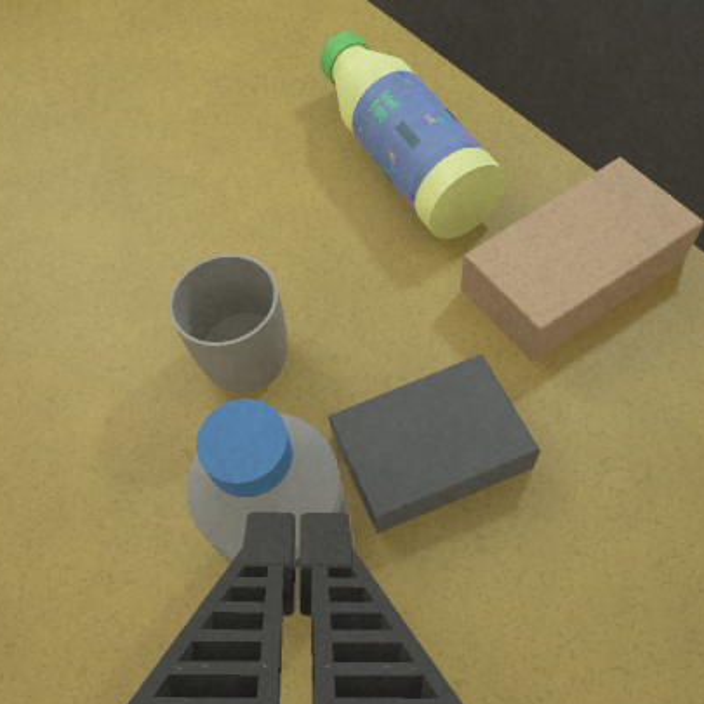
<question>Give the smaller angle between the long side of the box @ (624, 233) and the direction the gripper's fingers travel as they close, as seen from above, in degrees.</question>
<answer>33</answer>
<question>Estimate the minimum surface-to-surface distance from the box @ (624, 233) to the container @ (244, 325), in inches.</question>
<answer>3.8</answer>
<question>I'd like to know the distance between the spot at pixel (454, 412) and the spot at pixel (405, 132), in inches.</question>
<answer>6.3</answer>
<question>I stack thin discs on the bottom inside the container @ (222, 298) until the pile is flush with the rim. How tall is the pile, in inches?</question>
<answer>1.8</answer>
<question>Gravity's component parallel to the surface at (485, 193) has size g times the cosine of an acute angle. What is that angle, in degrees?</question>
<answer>0</answer>
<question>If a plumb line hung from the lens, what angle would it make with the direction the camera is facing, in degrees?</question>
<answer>32</answer>
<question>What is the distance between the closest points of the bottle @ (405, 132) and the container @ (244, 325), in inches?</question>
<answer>3.7</answer>
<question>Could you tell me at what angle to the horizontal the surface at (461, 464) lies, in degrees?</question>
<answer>0</answer>
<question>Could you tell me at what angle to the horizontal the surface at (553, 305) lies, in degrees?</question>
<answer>0</answer>
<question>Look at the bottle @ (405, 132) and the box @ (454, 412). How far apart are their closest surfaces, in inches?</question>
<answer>3.3</answer>
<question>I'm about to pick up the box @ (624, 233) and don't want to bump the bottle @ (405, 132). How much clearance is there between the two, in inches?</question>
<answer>1.0</answer>
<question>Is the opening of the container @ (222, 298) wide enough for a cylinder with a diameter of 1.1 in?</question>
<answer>yes</answer>
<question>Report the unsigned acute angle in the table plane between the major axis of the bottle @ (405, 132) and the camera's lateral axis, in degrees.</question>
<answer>62</answer>
